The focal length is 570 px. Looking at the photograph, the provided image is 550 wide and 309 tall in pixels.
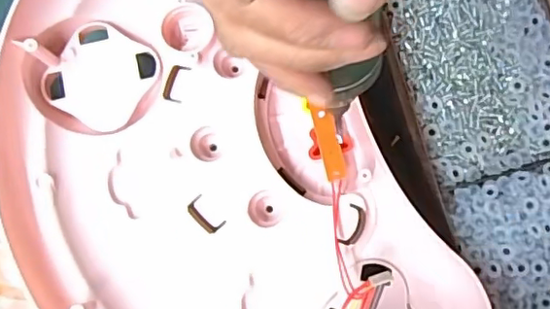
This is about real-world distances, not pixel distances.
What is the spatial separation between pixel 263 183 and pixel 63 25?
149 mm

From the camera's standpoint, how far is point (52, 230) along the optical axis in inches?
12.89

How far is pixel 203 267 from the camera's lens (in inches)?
13.02

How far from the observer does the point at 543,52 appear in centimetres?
32.7

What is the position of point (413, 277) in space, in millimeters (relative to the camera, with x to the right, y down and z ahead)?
(78, 68, 320)

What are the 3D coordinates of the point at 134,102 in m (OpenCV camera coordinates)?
(-0.081, -0.031, 0.349)

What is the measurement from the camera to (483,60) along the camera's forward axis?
13.22 inches

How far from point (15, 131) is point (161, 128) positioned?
2.99 inches

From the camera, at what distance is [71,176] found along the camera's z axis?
0.339 metres

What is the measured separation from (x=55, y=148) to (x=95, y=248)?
60mm

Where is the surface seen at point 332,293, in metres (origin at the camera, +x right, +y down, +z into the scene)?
(0.033, 0.077, 0.327)

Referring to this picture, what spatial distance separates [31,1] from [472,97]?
0.851 ft

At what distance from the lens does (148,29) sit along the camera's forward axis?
37.0cm

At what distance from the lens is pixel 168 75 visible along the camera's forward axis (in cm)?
34.6

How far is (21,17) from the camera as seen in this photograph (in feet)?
1.094

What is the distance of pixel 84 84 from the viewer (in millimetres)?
352

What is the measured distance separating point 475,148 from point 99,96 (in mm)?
223

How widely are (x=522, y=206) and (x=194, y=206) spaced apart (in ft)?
0.610
